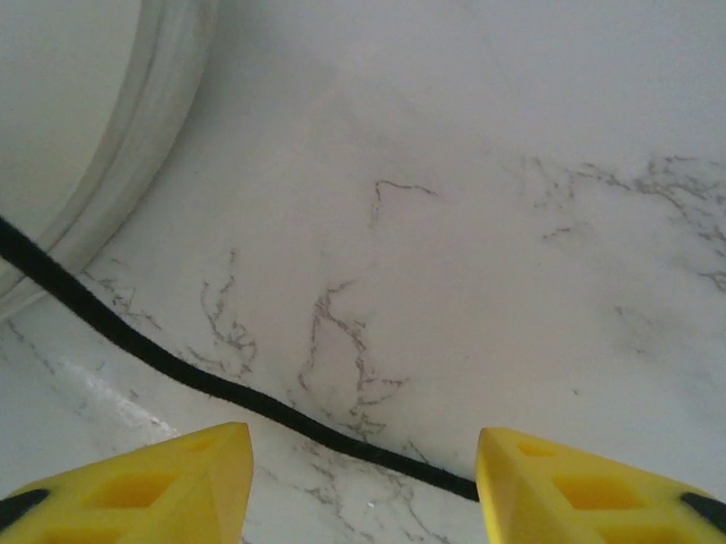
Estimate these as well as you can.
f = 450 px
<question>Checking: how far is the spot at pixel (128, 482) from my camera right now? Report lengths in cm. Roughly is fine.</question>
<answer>About 7 cm</answer>
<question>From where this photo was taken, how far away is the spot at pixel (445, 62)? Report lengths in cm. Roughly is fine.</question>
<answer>About 10 cm</answer>
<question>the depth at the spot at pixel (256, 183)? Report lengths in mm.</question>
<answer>About 100 mm</answer>
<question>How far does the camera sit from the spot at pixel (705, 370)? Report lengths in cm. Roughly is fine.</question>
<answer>About 11 cm</answer>
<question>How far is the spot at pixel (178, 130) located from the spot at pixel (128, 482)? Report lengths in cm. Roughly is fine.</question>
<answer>About 7 cm</answer>
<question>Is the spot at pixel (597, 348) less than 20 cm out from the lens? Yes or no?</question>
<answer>Yes</answer>
